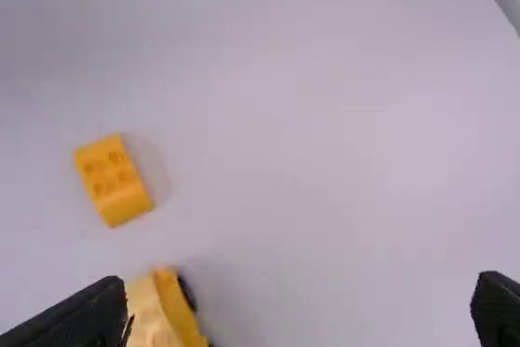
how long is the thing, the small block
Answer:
Around 5.9 centimetres.
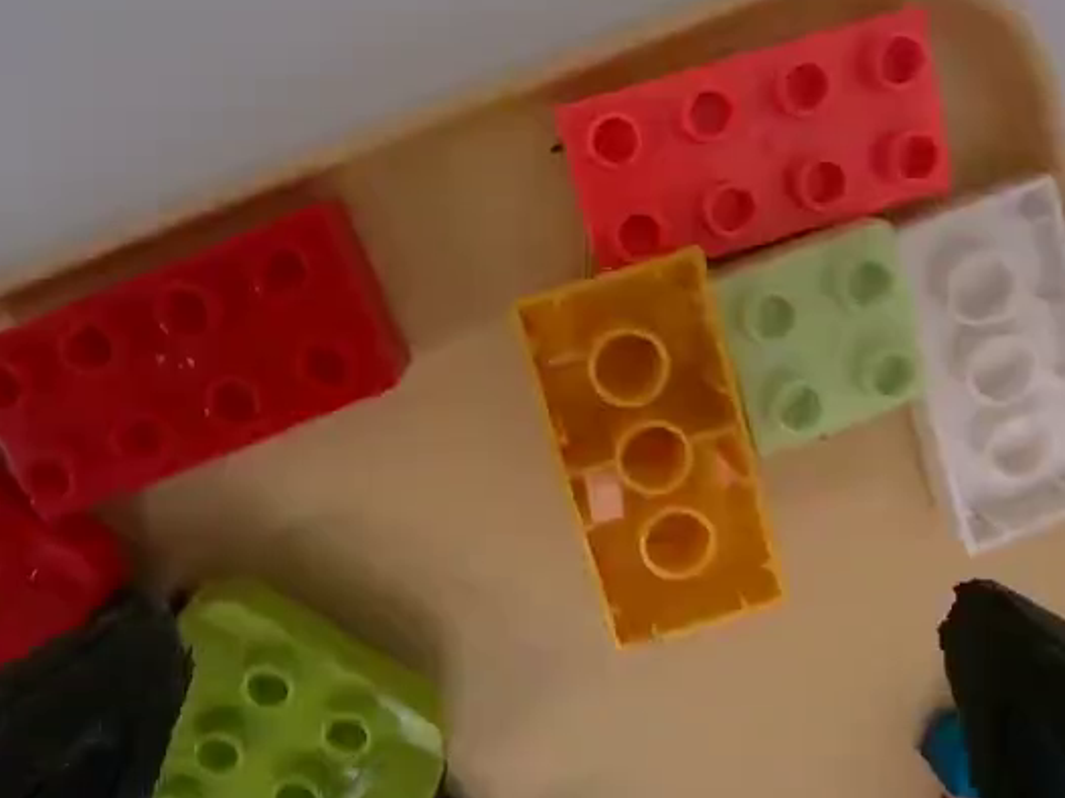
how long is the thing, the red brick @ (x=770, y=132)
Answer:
Around 6.5 centimetres.
